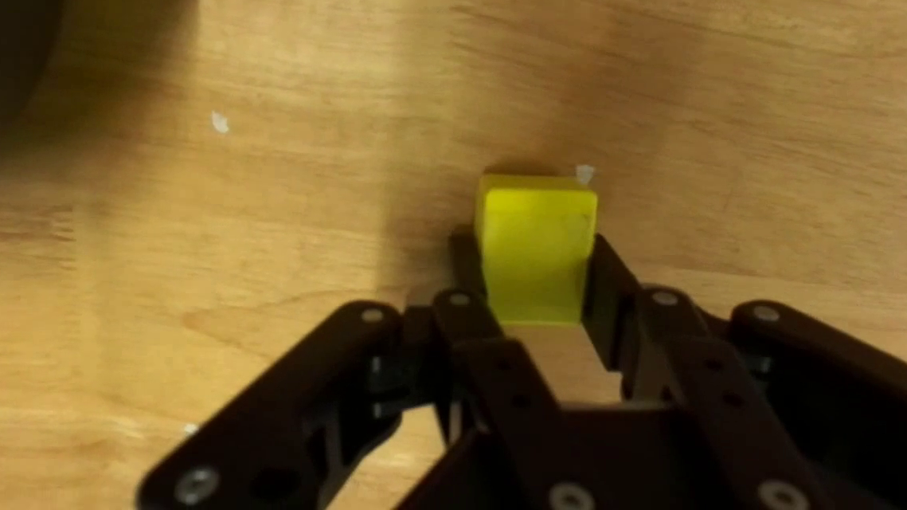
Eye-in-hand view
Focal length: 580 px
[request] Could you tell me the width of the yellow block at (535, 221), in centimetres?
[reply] My estimate is 2.9 centimetres.
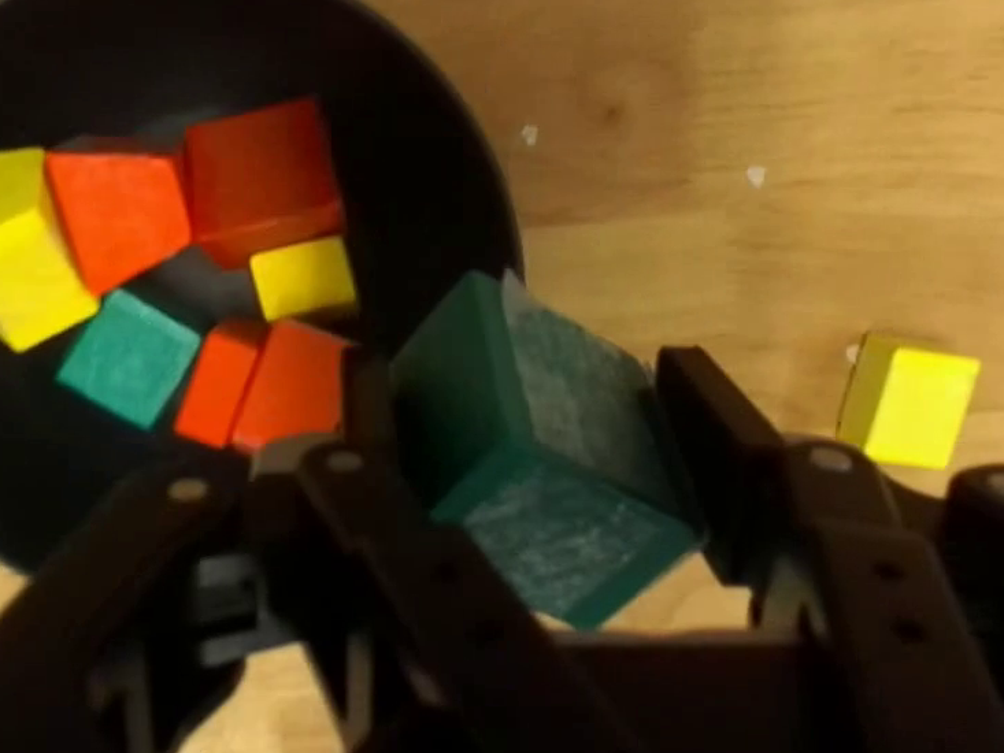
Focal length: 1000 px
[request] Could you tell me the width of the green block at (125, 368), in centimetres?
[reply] My estimate is 3.1 centimetres.
